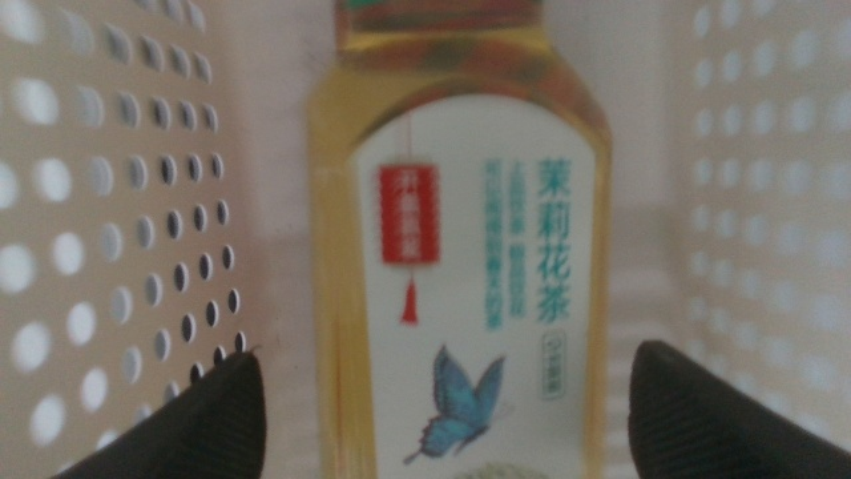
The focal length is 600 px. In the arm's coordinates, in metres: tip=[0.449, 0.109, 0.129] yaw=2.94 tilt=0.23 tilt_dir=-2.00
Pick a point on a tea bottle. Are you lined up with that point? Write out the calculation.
Tea bottle: at (458, 253)
Spot straight below the gripper: (437, 356)
Error right in the picture ≈ 0.005 m
Error up in the picture ≈ 0.025 m
Picture right, in the arm's axes = (cos(yaw), sin(yaw)) = (cos(2.94), sin(2.94)) = (-0.980, 0.200)
Picture up, in the arm's axes = (-sin(yaw), cos(yaw)) = (-0.200, -0.980)
Move = error right × picture right + error up × picture up = 0.005 × (-0.980, 0.200) + 0.025 × (-0.200, -0.980) = (-0.010, -0.024) m
New position = tip + move = (0.449, 0.109) + (-0.010, -0.024) = (0.439, 0.085) m
Length of the move = √((-0.010)² + (-0.024)²) = 0.026 m
Lined up (within 0.02 m)? 0.026 ≥ 0.02, so no
